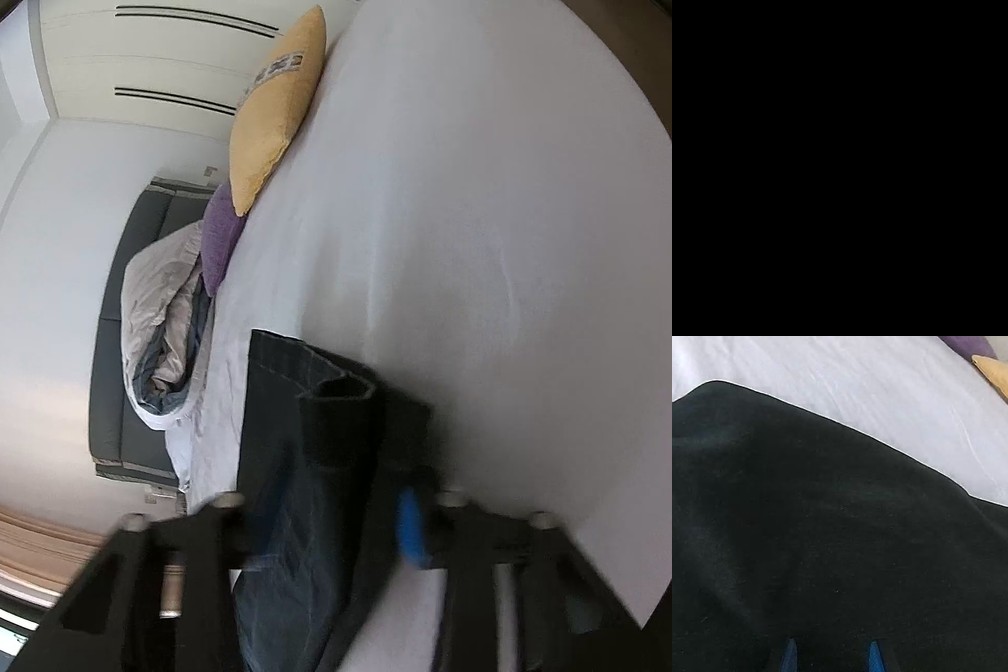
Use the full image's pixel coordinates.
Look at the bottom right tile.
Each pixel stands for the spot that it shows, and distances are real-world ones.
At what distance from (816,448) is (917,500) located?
71mm

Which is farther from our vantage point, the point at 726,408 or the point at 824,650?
the point at 726,408

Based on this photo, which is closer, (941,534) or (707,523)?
(707,523)

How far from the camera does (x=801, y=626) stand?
135 millimetres

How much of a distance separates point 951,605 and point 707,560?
13.3 cm

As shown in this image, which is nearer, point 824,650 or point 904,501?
point 824,650

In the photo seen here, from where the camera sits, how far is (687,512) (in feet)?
0.451

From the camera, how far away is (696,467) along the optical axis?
0.496 feet

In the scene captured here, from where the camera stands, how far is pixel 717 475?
15.6 cm

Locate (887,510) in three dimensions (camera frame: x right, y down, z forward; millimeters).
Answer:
(28, 3, 196)

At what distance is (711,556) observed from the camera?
0.132 m

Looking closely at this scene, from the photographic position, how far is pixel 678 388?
219 millimetres

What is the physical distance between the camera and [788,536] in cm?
15.8

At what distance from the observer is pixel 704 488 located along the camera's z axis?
0.486 feet

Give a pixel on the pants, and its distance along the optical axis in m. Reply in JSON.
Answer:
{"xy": [744, 540], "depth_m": 0.145}

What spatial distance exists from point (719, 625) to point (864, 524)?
94mm

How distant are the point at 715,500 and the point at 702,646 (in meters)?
0.066

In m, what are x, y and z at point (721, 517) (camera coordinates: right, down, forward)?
(-0.053, 0.005, 0.145)
